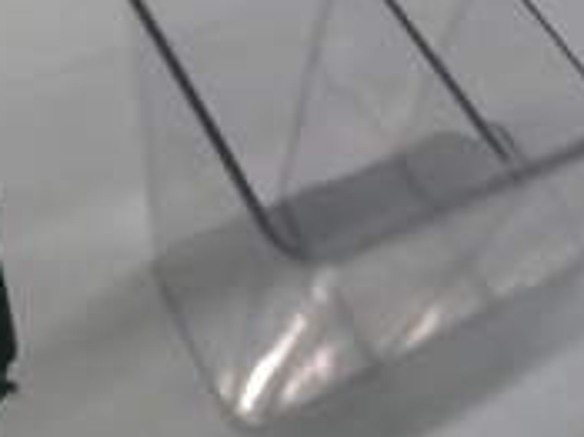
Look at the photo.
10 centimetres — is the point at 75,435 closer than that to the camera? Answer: nope
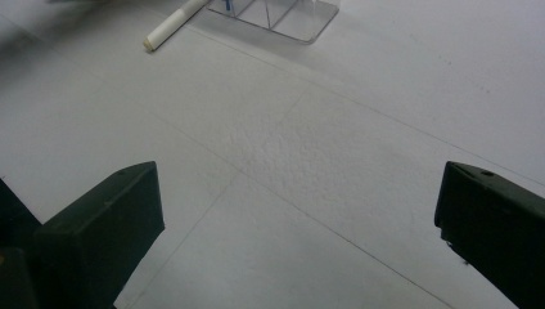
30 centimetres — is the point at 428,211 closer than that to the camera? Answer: yep
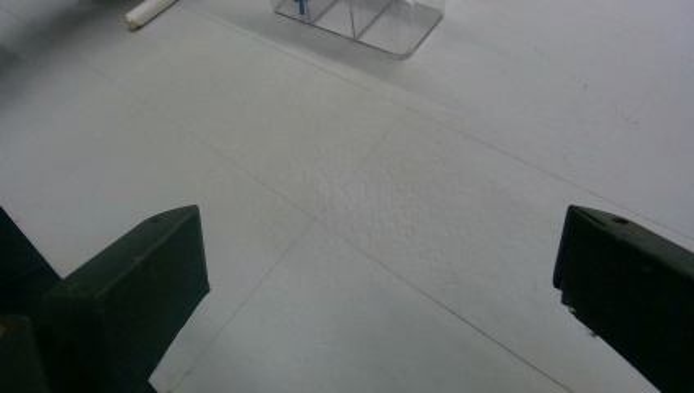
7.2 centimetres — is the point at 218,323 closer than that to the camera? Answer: nope
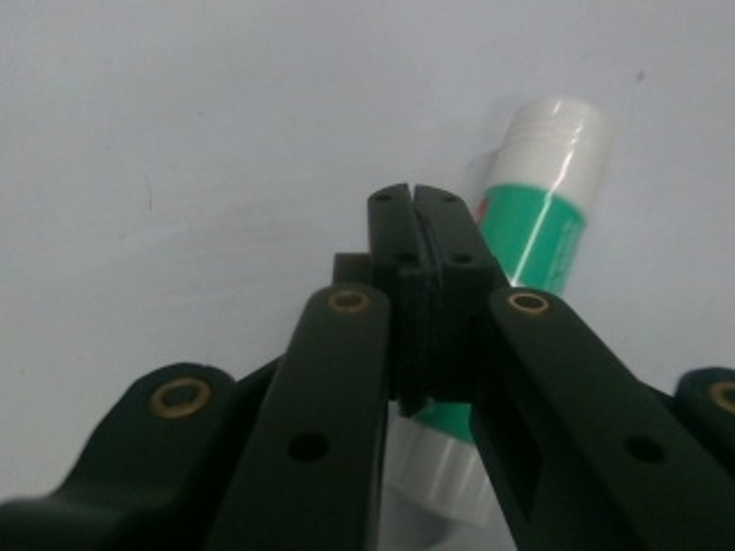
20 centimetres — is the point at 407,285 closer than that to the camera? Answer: yep
